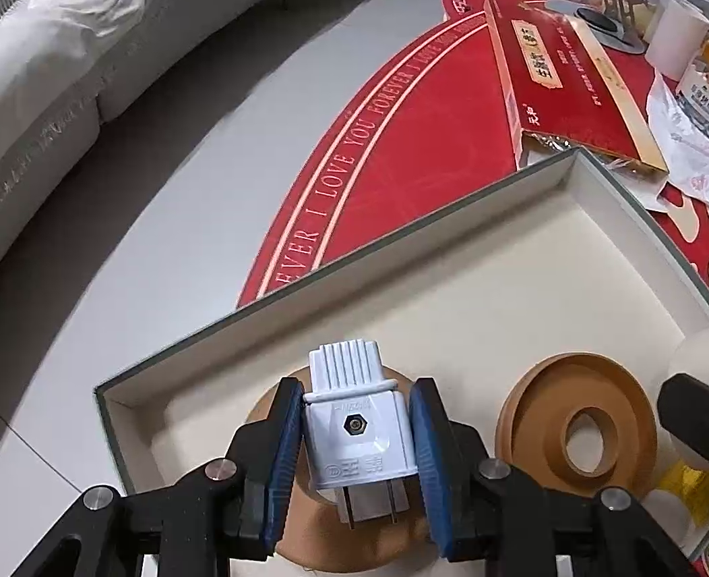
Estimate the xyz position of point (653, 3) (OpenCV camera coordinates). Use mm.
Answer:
(422, -402, 363)

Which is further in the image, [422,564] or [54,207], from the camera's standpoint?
[54,207]

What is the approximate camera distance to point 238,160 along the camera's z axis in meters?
0.851

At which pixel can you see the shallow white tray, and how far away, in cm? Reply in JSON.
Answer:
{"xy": [434, 266], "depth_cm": 20.9}

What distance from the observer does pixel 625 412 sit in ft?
0.523

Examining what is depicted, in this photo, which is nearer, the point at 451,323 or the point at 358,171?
the point at 451,323

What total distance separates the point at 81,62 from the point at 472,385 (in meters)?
0.786

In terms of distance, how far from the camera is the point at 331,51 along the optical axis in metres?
1.091

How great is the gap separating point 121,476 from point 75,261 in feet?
2.538

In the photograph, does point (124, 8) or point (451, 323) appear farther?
point (124, 8)

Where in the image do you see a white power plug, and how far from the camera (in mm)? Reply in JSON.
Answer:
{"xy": [356, 431], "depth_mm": 108}

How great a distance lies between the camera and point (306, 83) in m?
1.002

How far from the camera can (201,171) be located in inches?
32.85

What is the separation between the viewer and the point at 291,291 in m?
0.169

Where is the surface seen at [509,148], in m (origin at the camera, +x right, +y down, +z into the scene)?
(0.109, -0.099, 0.266)

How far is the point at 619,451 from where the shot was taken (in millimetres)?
148

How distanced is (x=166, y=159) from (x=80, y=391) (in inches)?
21.31

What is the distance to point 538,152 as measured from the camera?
0.797ft

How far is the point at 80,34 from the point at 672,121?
0.875 m

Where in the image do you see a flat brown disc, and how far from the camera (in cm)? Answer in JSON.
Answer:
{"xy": [360, 542], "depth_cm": 12.4}

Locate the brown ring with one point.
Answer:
(579, 434)
